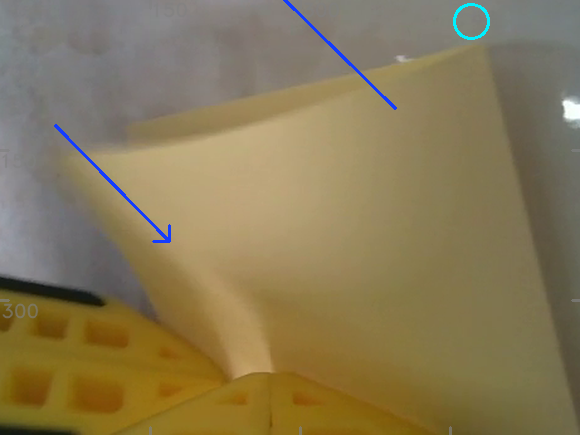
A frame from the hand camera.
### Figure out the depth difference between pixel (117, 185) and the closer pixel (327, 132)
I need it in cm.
4.2 centimetres

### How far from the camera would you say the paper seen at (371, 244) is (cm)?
6.9 centimetres

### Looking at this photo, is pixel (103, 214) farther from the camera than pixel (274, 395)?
yep

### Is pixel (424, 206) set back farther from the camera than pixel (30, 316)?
nope

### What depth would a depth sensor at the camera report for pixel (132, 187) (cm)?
10.7 centimetres

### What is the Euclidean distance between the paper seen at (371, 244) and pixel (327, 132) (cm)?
1.7 centimetres

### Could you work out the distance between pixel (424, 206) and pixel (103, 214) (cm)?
8.8 centimetres

